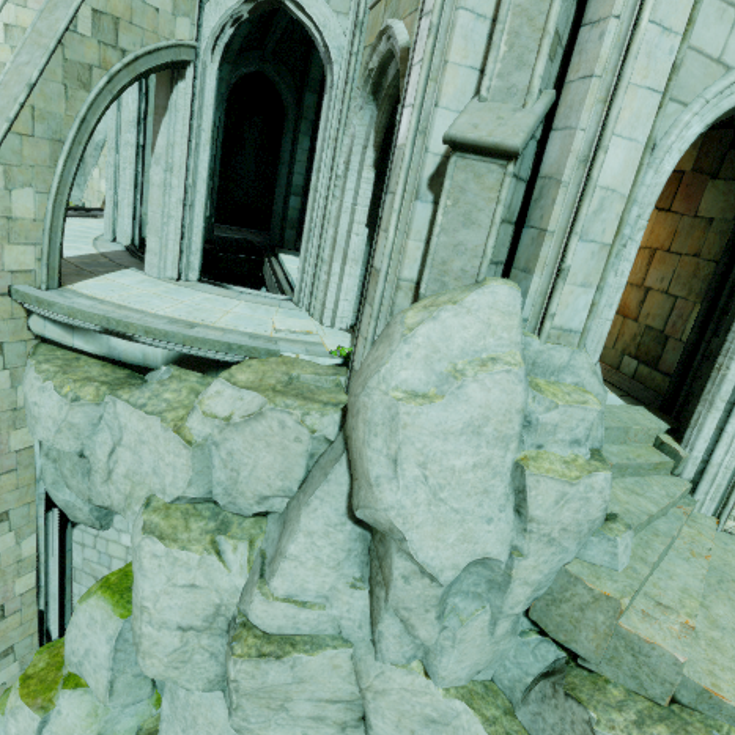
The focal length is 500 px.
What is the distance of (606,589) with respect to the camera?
16.7 ft

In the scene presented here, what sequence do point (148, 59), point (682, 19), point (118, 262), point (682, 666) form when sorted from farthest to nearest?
point (118, 262)
point (148, 59)
point (682, 666)
point (682, 19)

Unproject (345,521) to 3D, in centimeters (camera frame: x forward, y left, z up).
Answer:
(621, 24, -188)

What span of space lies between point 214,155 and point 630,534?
53.4 ft

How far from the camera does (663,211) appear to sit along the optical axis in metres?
9.61

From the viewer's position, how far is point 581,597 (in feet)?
17.2

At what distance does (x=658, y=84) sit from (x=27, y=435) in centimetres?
1094

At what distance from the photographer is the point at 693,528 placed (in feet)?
23.0

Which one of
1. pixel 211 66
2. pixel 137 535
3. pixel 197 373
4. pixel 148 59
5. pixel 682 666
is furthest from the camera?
pixel 211 66

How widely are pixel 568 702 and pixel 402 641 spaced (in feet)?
5.91

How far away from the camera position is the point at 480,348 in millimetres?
5011

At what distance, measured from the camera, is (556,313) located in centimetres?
529

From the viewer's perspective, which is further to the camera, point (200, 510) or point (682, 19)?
point (200, 510)

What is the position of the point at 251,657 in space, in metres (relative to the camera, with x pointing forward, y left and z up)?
(6.14, 1.36, -3.44)

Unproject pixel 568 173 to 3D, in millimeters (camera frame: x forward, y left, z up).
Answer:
(4913, -2039, 1948)

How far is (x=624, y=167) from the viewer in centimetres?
484

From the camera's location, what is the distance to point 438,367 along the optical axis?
494 cm

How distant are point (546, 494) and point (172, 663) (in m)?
5.87

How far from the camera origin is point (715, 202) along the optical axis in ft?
28.1

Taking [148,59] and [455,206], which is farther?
[148,59]

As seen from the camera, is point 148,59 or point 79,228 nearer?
point 148,59

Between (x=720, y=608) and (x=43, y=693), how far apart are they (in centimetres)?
1075

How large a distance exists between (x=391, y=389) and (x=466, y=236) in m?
1.88
